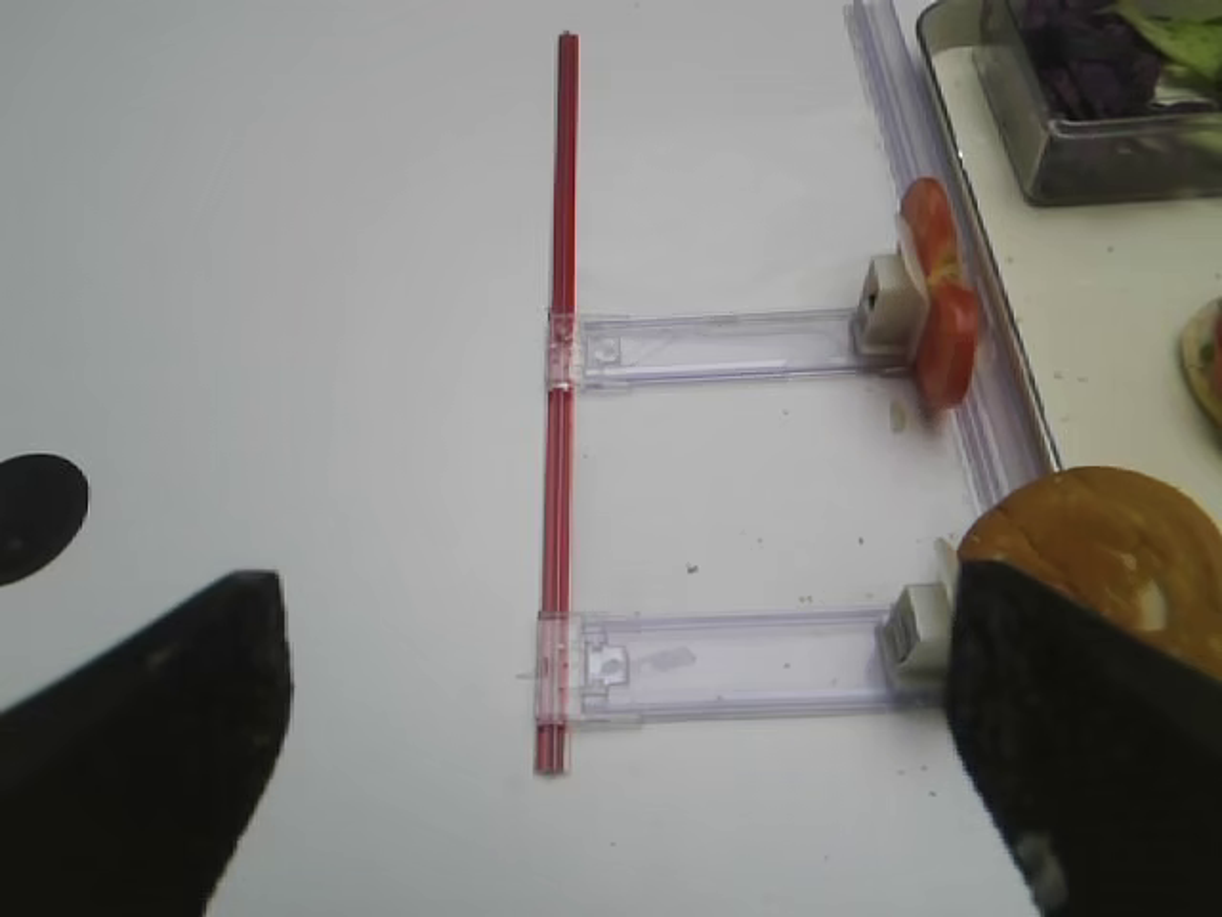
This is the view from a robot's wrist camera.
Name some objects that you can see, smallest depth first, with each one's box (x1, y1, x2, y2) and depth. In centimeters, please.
- brown burger bun: [959, 468, 1222, 678]; 28.3 cm
- white plastic block: [880, 583, 951, 678]; 29.1 cm
- red plastic strip: [535, 32, 579, 776]; 31.8 cm
- clear plastic rail: [537, 608, 938, 726]; 33.2 cm
- tomato slice: [915, 283, 980, 411]; 34.4 cm
- tomato slice: [901, 178, 962, 287]; 36.0 cm
- white plastic block: [853, 254, 928, 355]; 37.0 cm
- black oval object: [0, 453, 90, 586]; 38.5 cm
- white tray: [918, 0, 1222, 518]; 40.7 cm
- clear plastic rail: [550, 309, 905, 390]; 40.8 cm
- metal food container: [976, 0, 1222, 206]; 41.6 cm
- purple lettuce: [1022, 0, 1163, 120]; 45.7 cm

